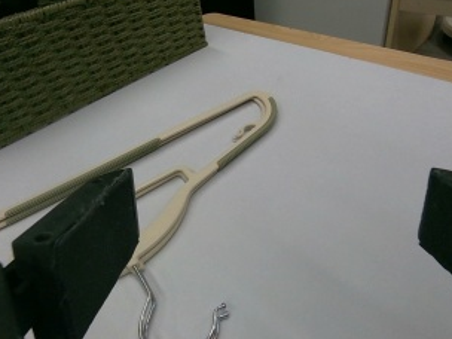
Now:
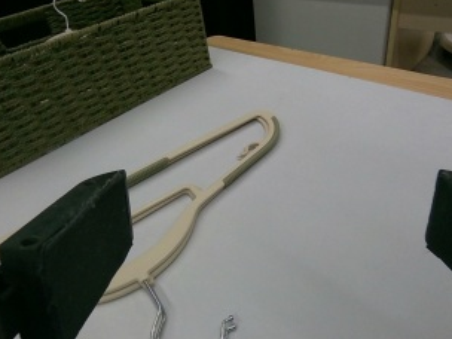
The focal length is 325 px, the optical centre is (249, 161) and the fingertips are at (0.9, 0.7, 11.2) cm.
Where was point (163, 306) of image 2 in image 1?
[153, 292]
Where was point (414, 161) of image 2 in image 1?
[415, 146]
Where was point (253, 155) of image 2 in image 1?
[249, 137]
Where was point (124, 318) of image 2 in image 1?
[112, 304]
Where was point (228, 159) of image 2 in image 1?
[222, 141]
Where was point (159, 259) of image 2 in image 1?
[150, 244]
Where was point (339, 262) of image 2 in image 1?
[335, 252]
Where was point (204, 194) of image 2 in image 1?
[197, 176]
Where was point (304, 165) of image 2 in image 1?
[301, 149]
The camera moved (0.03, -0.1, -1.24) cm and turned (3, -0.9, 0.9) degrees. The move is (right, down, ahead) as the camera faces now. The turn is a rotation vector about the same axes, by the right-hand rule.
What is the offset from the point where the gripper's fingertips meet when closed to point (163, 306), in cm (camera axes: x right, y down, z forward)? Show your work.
In image 1: (153, 292)
Lens distortion: small
Corrected for the turn = (153, 292) rotated by (-3, 0.9, -0.9) degrees = (159, 313)
Parallax in y = 313 - 306 = 7 px, too small to triangulate
Depth ≈ 22.7 cm
Right of the camera = (x - centre x) × depth / focal length = (163 - 249) × 22.7 / 325 = -6.0 cm
Down from the camera = (y - centre y) × depth / focal length = (306 - 161) × 22.7 / 325 = 10.1 cm
From the fingertips = (right, down, depth) - fingertips = (-6.0, 10.1, 22.7) - (0.9, 0.7, 11.2) = (-6.9, 9.4, 11.5) cm
Between the fingers? no
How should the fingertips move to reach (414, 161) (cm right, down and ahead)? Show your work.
In image 1: (415, 146)
Lens distortion: small
Corrected for the turn = (415, 146) rotated by (-3, 0.9, -0.9) degrees = (421, 160)
Parallax in x = 421 - 414 = 7 px, too small to triangulate
Depth ≈ 30.5 cm
Right of the camera = (x - centre x) × depth / focal length = (414 - 249) × 30.5 / 325 = 15.5 cm
Down from the camera = (y - centre y) × depth / focal length = (161 - 161) × 30.5 / 325 = 0.0 cm
From the fingertips = (right, down, depth) - fingertips = (15.5, 0.0, 30.5) - (0.9, 0.7, 11.2) = (14.6, -0.7, 19.3) cm
Between the fingers? no
